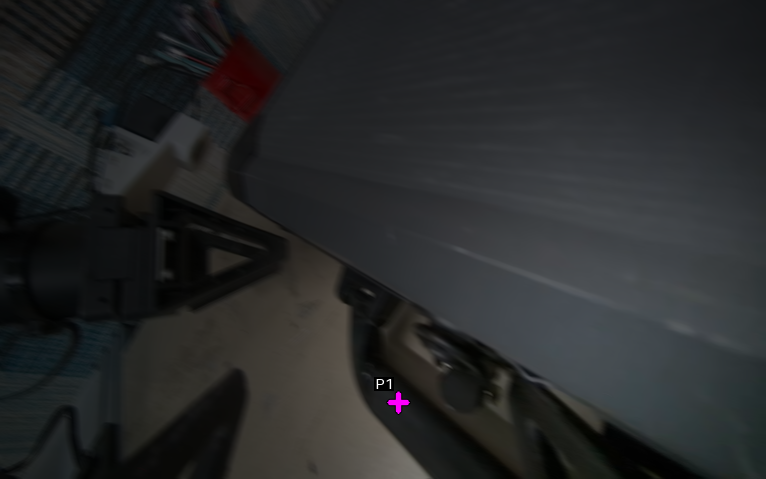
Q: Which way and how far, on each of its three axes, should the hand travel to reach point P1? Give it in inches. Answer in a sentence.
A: The TCP reaches point P1 after a tool-frame translation of 0.4 in right, 1.6 in down and 0.9 in forward.
